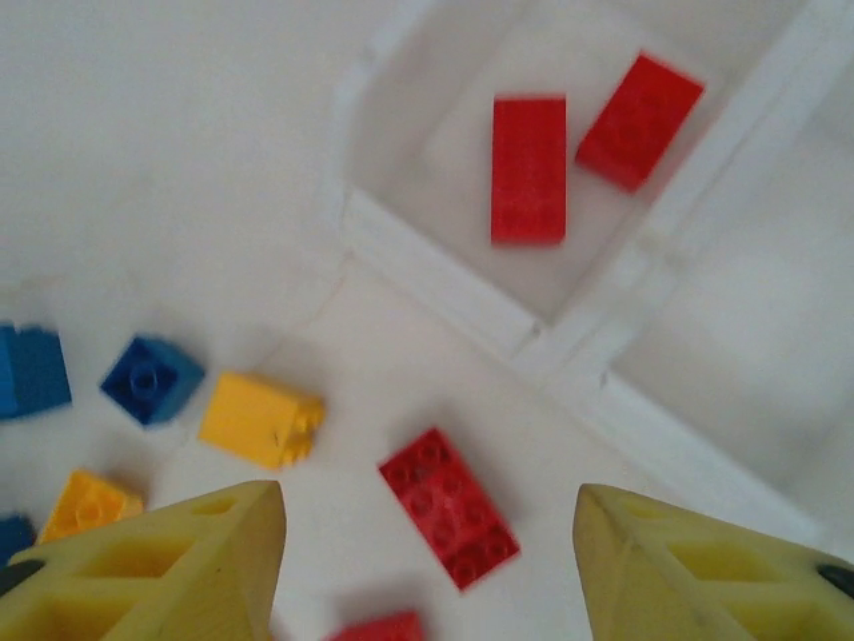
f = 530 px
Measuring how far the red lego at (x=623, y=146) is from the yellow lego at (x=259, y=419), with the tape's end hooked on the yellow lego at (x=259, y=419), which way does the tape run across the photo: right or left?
right
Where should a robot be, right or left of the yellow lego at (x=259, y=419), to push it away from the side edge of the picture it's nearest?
left
